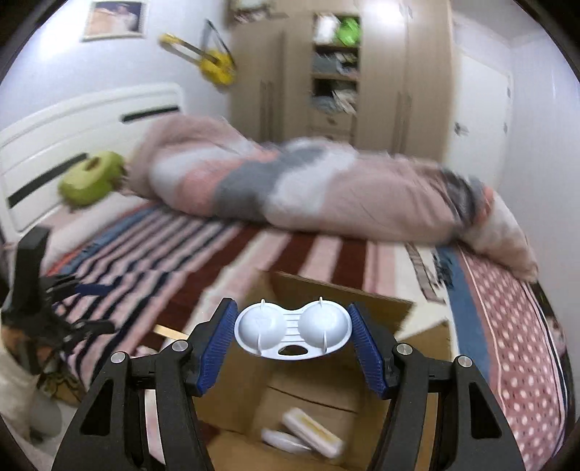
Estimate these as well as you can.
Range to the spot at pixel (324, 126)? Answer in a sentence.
The spot at pixel (324, 126) sits 183.6 centimetres from the camera.
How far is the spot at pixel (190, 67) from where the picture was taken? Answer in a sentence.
Relative to the camera, the spot at pixel (190, 67) sits at a depth of 128.7 centimetres.
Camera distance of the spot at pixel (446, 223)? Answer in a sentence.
The camera is separated from the spot at pixel (446, 223) by 50.9 centimetres.
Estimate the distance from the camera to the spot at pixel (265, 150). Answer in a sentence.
The image puts the spot at pixel (265, 150) at a depth of 105.3 centimetres.
